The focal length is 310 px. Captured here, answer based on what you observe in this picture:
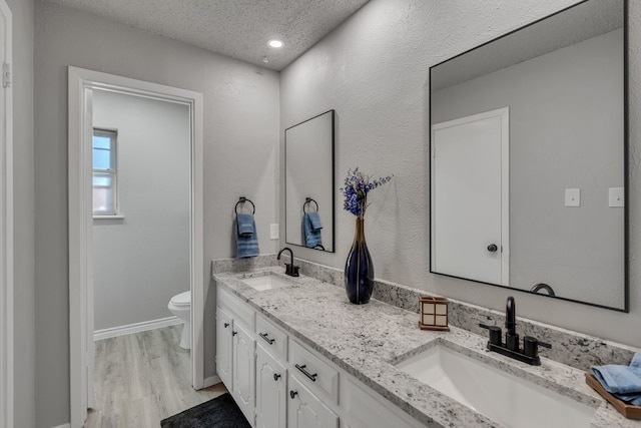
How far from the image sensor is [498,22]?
3.98ft

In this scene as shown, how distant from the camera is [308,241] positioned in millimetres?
2270

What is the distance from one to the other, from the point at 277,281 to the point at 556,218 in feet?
5.79

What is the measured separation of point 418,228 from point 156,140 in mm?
3060

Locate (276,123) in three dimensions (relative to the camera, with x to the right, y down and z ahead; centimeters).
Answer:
(-37, -77, 266)

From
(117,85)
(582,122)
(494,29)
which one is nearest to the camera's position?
(582,122)

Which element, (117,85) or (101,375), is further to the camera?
(101,375)

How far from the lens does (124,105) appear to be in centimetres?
320

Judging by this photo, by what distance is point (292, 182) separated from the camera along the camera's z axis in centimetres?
247

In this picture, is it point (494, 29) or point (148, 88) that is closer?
point (494, 29)

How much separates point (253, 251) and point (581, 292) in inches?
77.7

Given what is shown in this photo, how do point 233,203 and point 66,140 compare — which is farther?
point 233,203

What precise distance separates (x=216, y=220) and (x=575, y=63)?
2173 mm

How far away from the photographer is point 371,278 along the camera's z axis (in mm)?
1585

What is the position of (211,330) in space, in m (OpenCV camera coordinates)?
(-0.83, 0.89, 2.36)

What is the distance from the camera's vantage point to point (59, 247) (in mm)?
1840

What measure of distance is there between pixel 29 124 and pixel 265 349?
1.74 metres

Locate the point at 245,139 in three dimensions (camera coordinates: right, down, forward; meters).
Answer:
(-0.60, -0.60, 2.49)

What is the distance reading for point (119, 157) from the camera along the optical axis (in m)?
3.20

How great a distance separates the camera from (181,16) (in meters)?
1.92

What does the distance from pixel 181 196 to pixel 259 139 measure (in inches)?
60.1

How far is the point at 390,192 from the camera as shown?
1.66 m

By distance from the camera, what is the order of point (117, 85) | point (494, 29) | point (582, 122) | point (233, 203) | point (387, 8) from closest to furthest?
point (582, 122) < point (494, 29) < point (387, 8) < point (117, 85) < point (233, 203)
